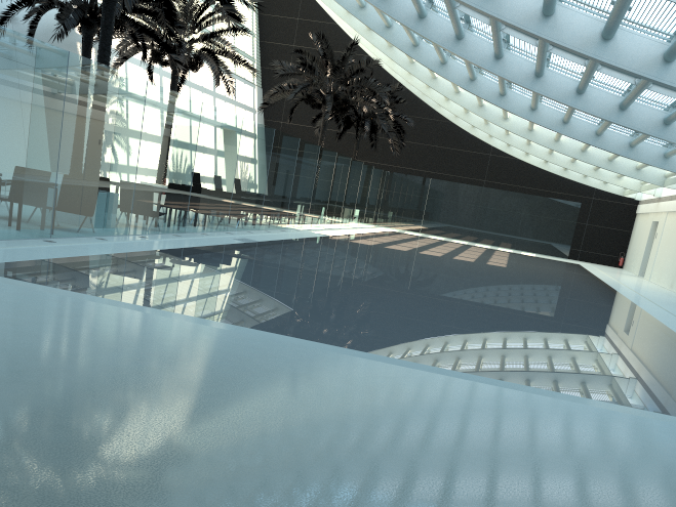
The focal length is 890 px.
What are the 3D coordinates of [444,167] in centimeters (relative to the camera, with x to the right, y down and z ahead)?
(518, -409, 4578)

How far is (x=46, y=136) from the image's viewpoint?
42.1ft

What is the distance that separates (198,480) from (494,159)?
4247 centimetres

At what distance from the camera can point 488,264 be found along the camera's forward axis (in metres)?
28.0

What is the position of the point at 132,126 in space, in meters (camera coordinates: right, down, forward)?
(-3.49, -2.13, 15.60)

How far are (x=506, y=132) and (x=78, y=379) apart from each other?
33952 millimetres

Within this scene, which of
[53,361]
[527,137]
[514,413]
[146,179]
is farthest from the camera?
[527,137]

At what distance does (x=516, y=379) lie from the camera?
847 centimetres

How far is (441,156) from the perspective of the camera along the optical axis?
45775 mm

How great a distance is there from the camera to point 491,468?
16.7 feet

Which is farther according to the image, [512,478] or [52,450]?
[512,478]

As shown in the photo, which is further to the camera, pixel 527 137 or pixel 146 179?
pixel 527 137

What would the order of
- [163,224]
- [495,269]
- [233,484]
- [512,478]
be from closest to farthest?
[233,484] → [512,478] → [163,224] → [495,269]

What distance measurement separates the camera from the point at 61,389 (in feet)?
16.8

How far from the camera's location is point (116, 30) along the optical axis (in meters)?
22.7

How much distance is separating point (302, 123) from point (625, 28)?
33.3 meters

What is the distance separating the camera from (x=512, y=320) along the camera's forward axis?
1358cm

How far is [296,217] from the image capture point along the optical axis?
93.4 ft

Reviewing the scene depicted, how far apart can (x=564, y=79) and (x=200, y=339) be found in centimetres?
1504

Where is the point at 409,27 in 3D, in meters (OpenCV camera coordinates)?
(1.55, -4.90, 21.12)

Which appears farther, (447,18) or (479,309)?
(447,18)

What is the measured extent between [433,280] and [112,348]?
41.1 ft

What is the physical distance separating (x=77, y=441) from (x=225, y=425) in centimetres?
99
